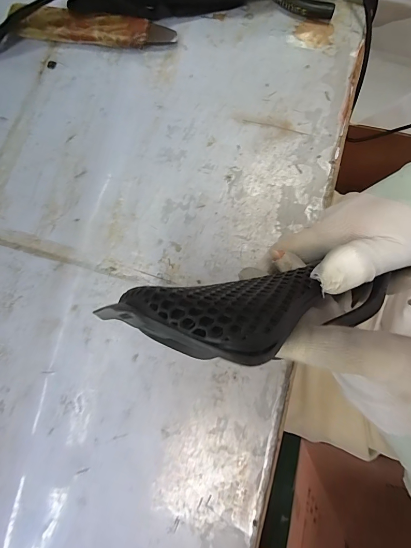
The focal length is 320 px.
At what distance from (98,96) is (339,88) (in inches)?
10.16

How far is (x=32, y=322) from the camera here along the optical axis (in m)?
0.32

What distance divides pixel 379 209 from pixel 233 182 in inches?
5.74

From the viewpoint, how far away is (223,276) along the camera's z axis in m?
0.30

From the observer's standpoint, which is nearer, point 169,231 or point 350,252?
point 350,252

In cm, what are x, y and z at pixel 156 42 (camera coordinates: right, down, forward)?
(-5.4, -25.2, 30.5)

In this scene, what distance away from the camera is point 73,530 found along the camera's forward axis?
311mm

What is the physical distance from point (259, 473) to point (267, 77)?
1.218ft

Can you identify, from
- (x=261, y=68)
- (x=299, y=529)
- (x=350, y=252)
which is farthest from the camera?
(x=299, y=529)

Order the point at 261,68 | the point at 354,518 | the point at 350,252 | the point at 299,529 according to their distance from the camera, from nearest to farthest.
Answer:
the point at 350,252 < the point at 261,68 < the point at 354,518 < the point at 299,529

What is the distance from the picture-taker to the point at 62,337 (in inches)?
12.35

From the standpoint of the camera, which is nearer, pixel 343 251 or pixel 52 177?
pixel 343 251

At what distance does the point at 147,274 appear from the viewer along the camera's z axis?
1.023 feet

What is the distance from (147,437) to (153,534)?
0.07 metres

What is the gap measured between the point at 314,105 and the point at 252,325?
0.27 meters

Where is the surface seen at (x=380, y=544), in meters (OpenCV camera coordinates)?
(0.306, 0.448, 0.617)

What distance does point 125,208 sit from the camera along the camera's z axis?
12.32 inches

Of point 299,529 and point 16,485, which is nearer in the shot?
point 16,485

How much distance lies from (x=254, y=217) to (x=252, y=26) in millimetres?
220

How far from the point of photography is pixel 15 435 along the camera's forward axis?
31.5 cm

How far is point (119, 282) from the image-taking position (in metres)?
0.31

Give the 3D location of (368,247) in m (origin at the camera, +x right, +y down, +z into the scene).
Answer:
(0.100, -0.019, 0.186)

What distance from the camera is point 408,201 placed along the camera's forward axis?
0.642ft
